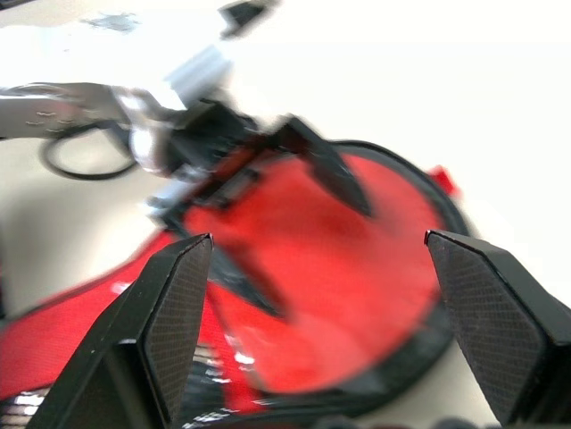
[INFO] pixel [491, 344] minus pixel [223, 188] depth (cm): -12.7
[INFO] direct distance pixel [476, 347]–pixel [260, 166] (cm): 15.5
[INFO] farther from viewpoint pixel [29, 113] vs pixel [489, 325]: pixel [29, 113]
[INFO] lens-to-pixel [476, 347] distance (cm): 7.9
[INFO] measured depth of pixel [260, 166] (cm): 21.1
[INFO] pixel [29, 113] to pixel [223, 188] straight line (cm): 12.1
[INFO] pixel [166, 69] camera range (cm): 14.1
